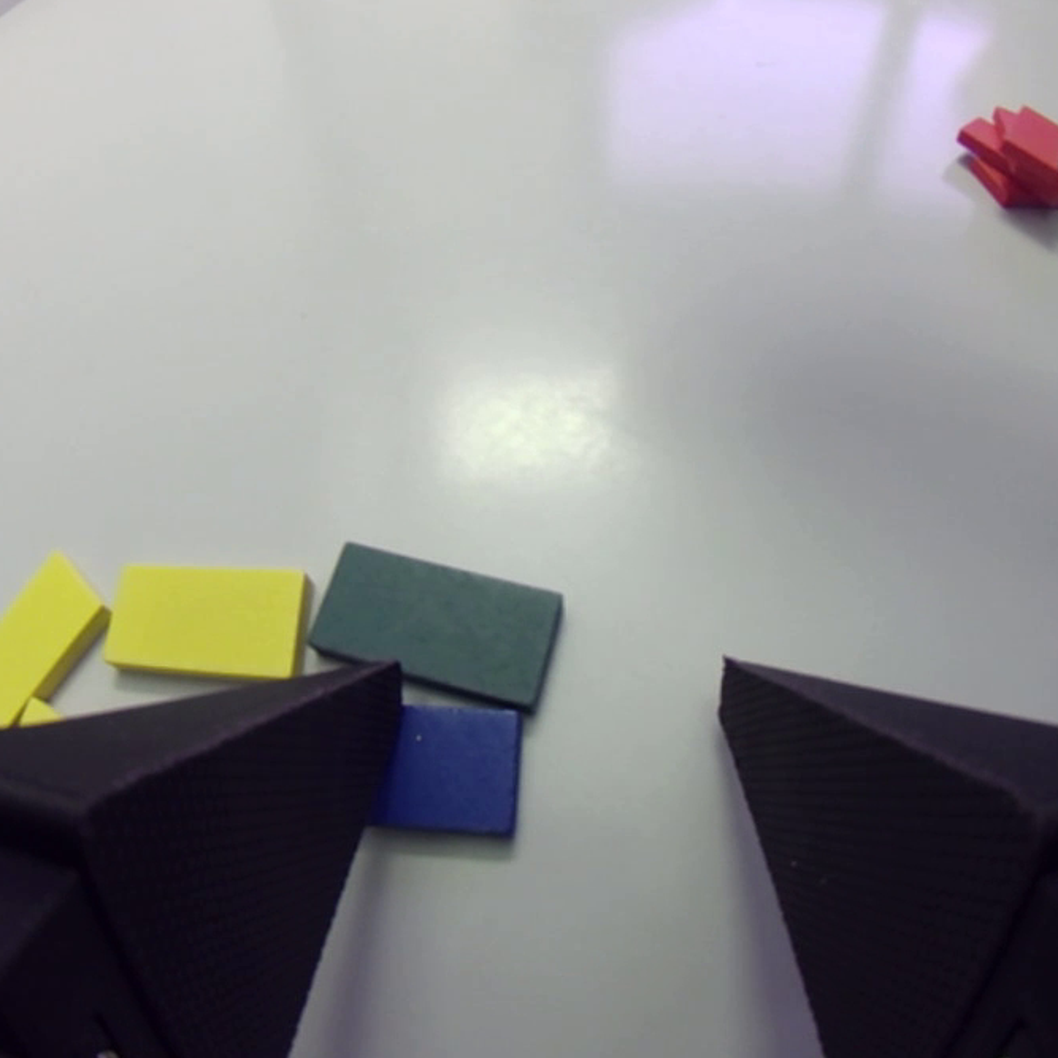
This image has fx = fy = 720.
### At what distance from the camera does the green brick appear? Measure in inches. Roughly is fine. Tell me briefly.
Its depth is about 5 inches.

